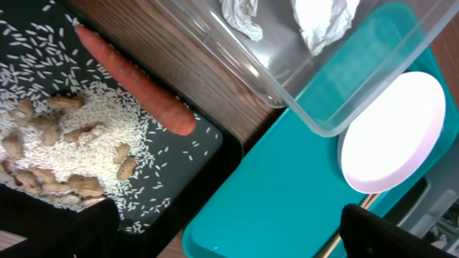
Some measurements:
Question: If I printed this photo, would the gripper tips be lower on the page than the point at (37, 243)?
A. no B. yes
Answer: A. no

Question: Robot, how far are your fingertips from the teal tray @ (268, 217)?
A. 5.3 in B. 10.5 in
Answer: B. 10.5 in

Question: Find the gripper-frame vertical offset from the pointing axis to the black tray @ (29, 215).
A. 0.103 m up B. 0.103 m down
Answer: B. 0.103 m down

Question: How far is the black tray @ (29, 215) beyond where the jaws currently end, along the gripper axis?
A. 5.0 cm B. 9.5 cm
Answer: B. 9.5 cm

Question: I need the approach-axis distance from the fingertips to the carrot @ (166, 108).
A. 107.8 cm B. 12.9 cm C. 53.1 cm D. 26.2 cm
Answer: B. 12.9 cm

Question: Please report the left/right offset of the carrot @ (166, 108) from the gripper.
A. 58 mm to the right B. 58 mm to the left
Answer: B. 58 mm to the left

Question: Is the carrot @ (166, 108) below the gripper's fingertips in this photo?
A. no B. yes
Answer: A. no

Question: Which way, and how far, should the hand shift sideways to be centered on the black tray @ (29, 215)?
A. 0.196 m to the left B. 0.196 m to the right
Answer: A. 0.196 m to the left

